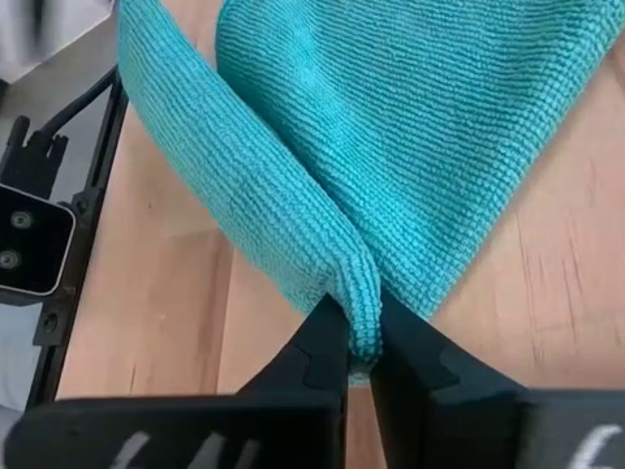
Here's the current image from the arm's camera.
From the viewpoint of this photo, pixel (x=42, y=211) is 8 inches away.
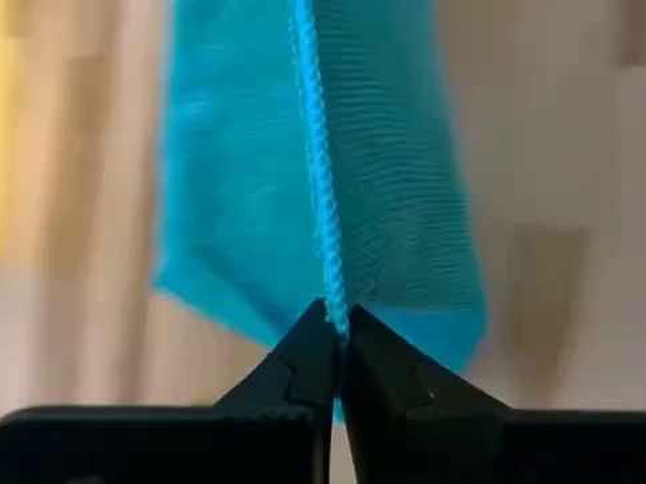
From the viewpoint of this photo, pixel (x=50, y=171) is 11 inches away.
